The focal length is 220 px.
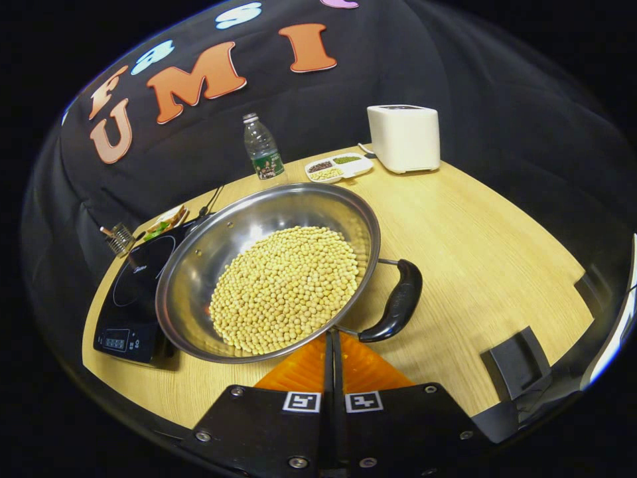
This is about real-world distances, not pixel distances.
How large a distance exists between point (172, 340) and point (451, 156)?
92.6cm

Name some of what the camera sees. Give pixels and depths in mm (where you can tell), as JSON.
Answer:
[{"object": "induction cooktop", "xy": [131, 291]}, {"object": "wooden table", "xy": [489, 239], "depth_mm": 204}]

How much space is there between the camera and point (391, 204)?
0.32m

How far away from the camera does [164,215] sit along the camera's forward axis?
0.50 meters

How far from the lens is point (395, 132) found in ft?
1.06

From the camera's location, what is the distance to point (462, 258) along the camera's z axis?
0.20 m

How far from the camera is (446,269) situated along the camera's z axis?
197 millimetres

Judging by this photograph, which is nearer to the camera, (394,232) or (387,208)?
(394,232)

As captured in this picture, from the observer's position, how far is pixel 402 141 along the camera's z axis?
0.33m

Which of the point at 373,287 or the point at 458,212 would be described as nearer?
the point at 373,287

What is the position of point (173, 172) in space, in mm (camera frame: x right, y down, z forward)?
(-536, -280, 608)

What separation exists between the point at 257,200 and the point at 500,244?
13.27 inches

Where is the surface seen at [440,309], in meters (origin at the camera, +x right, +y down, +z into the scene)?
(0.114, 0.075, 0.164)

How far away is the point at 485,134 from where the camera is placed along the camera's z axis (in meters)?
0.47

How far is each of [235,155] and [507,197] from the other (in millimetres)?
1001

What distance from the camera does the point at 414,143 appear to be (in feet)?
1.07

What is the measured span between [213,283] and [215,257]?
44 mm

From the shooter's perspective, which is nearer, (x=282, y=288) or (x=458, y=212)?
(x=282, y=288)
